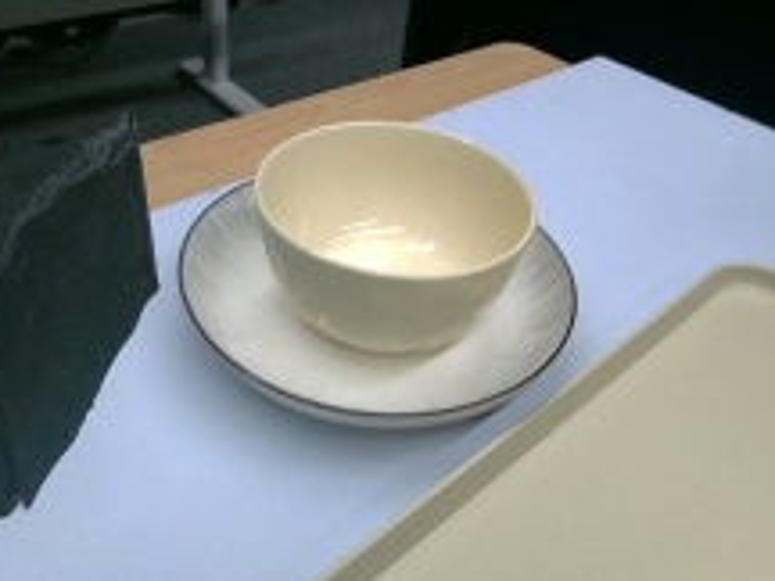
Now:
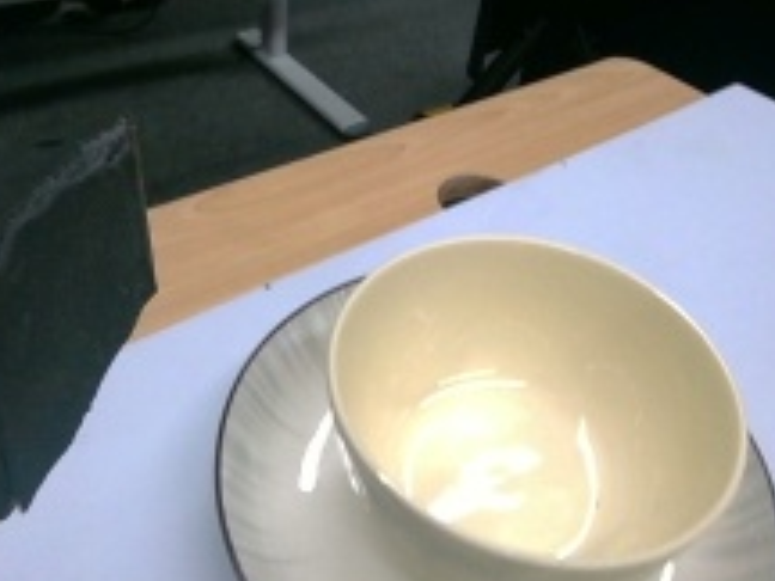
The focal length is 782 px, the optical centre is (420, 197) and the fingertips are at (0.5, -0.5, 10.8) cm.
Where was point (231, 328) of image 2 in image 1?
[184, 212]
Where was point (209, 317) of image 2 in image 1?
[167, 209]
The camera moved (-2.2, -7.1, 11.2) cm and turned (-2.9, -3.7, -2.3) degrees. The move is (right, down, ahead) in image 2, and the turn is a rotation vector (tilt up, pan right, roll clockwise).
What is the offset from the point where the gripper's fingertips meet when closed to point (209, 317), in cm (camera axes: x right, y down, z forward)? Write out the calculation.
In image 1: (167, 209)
Lens distortion: small
Corrected for the turn = (167, 209) rotated by (2.9, 3.7, 2.3) degrees = (222, 161)
Disparity in y = 161 - 317 = -156 px
Pixels from centre = 161 - 197 = -36 px
Depth = (focal length * move down - pixels from centre * move ahead) / disparity = (782 * (-7.1) - (-36) * 11.2) / (-156) = (-5552.2 - (-403.2)) / (-156) = -5149 / (-156) = 33.0 cm
Right of the camera = (x - centre x) * depth / focal length = (209 - 420) * 33.0 / 782 = -8.9 cm
Down from the camera = (y - centre y) * depth / focal length = (317 - 197) * 33.0 / 782 = 5.1 cm
Offset = (right, down, depth) - fingertips = (-8.9, 5.1, 33.0) - (0.5, -0.5, 10.8) = (-9.4, 5.6, 22.2) cm
Would the fingertips close on that exact spot? no
